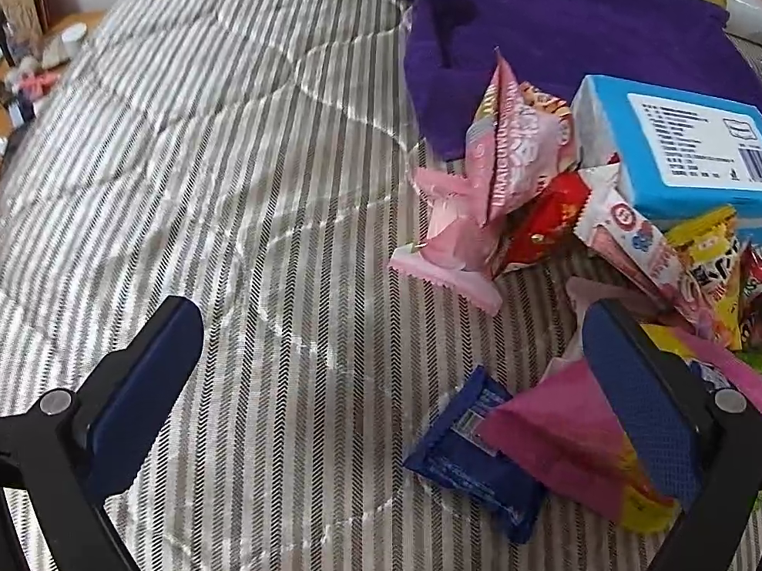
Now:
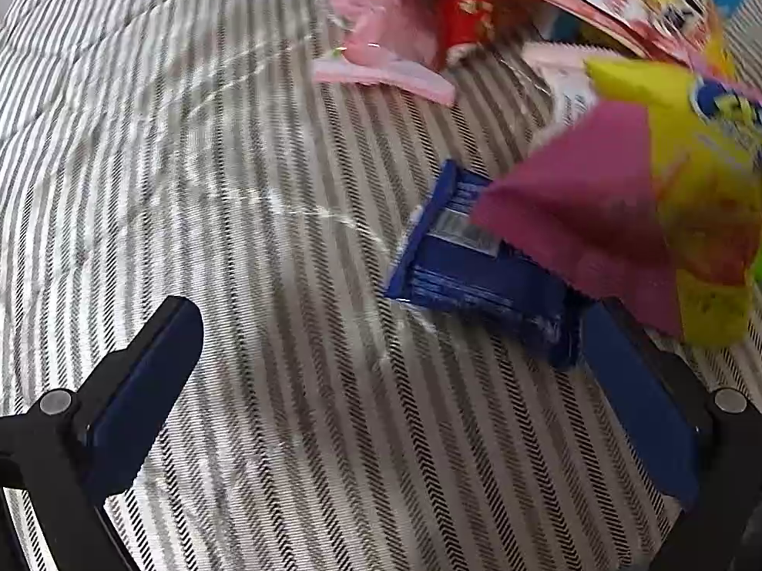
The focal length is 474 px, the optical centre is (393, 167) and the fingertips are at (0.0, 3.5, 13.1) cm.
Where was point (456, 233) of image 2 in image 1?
[470, 431]
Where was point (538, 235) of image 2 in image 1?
[528, 447]
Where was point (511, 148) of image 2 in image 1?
[531, 360]
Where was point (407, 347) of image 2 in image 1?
[407, 500]
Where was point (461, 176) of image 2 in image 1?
[486, 384]
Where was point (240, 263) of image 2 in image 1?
[291, 401]
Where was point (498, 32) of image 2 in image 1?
[554, 254]
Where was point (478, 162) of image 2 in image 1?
[502, 369]
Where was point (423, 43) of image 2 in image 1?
[489, 247]
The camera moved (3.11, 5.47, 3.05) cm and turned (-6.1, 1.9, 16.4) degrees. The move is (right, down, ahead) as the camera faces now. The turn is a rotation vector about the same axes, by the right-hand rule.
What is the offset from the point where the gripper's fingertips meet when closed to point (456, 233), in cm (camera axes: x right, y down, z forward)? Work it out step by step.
Match in image 1: (470, 431)
Lens distortion: too large to triangulate
Estimated depth ≈ 14.6 cm
Right of the camera = (x - centre x) * depth / focal length = (456 - 393) * 14.6 / 474 = 1.9 cm
Down from the camera = (y - centre y) * depth / focal length = (233 - 167) * 14.6 / 474 = 2.0 cm
From the fingertips = (right, down, depth) - fingertips = (1.9, 2.0, 14.6) - (0.0, 3.5, 13.1) = (1.9, -1.5, 1.5) cm
Between the fingers? no
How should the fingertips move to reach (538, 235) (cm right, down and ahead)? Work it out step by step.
Match in image 1: (528, 447)
Lens distortion: too large to triangulate
Estimated depth ≈ 13.9 cm
Right of the camera ≈ 4.4 cm
Down from the camera ≈ 2.1 cm
From the fingertips = (right, down, depth) - fingertips = (4.4, 2.1, 13.9) - (0.0, 3.5, 13.1) = (4.4, -1.4, 0.8) cm
Between the fingers? maybe
